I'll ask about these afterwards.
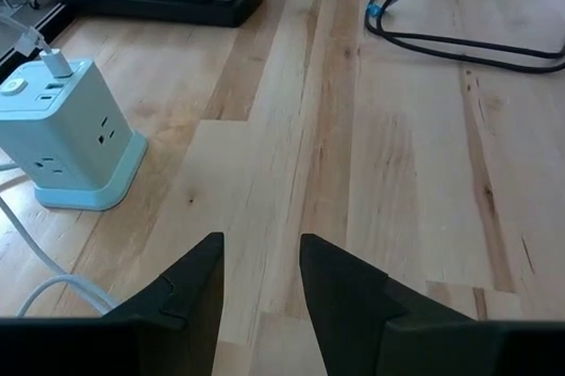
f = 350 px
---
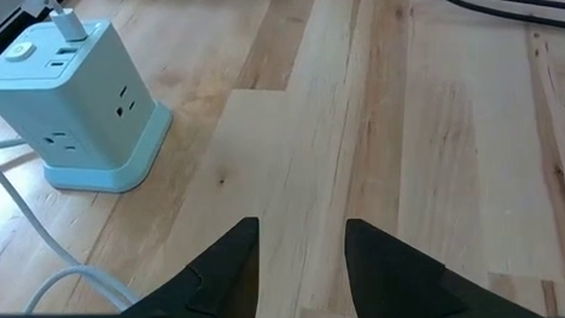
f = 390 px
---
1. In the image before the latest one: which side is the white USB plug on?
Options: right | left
left
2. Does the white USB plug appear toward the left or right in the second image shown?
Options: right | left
left
